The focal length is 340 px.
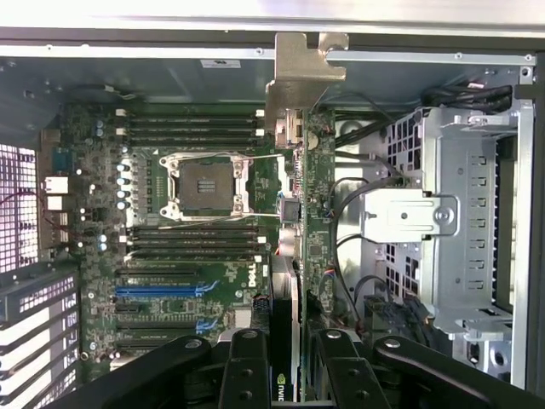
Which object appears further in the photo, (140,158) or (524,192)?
(140,158)

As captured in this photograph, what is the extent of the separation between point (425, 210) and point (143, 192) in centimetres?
28.8

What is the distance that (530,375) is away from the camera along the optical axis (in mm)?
240

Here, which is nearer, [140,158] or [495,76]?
[495,76]

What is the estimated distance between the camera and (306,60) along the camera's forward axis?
0.389 feet

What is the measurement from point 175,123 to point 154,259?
0.151 m

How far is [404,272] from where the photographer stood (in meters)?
0.342

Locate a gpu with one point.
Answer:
(296, 204)

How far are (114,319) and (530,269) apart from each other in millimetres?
396

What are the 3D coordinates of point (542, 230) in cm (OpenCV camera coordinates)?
(19.2, 1.6, 23.6)

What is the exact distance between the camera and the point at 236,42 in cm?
22.1

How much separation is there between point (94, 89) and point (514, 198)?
40.1 cm

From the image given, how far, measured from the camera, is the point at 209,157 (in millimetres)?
370

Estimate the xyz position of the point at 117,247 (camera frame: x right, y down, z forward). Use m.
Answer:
(-0.171, 0.044, 0.372)

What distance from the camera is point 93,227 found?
37.0cm

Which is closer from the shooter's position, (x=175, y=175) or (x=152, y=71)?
(x=152, y=71)

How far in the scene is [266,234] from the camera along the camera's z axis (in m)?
0.373

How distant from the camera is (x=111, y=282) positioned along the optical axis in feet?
1.225

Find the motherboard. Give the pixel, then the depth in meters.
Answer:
[195, 183], 0.370 meters
